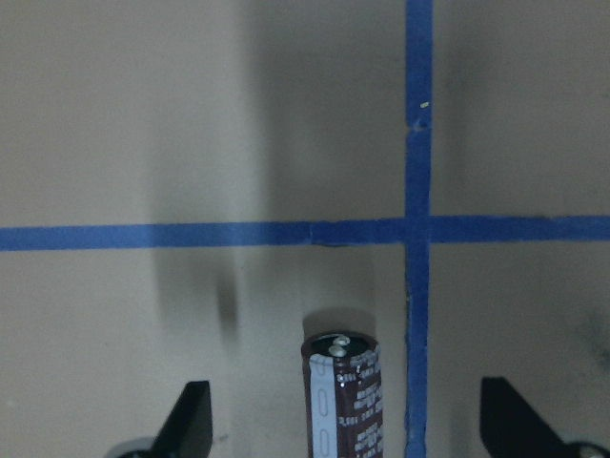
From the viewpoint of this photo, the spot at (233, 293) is 7.4 inches away.
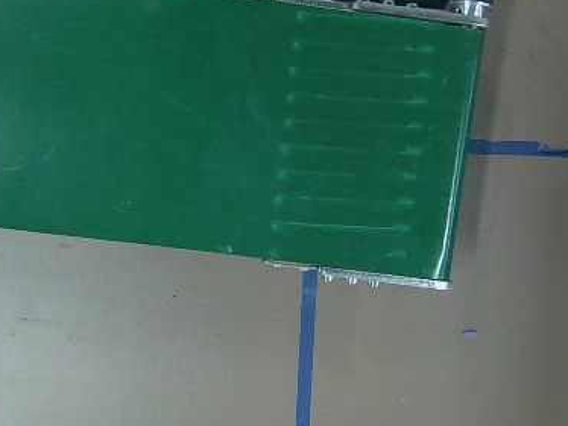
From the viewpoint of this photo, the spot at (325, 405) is 19.5 inches away.
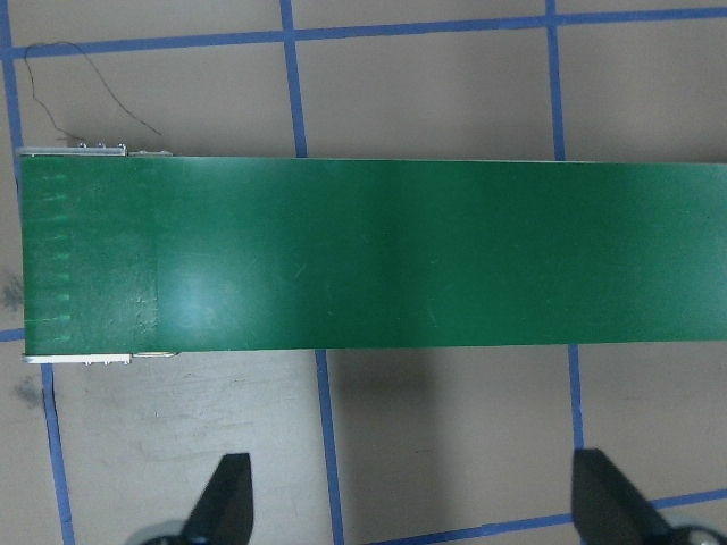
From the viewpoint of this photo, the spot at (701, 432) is 20.9 inches away.
